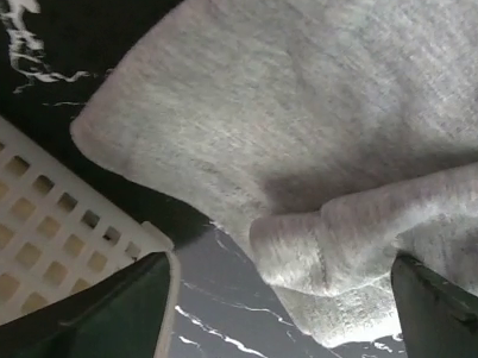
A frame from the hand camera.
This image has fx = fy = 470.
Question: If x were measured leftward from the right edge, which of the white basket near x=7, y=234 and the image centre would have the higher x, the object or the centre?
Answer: the object

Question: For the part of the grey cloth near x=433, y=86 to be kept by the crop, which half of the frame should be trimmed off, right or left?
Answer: left

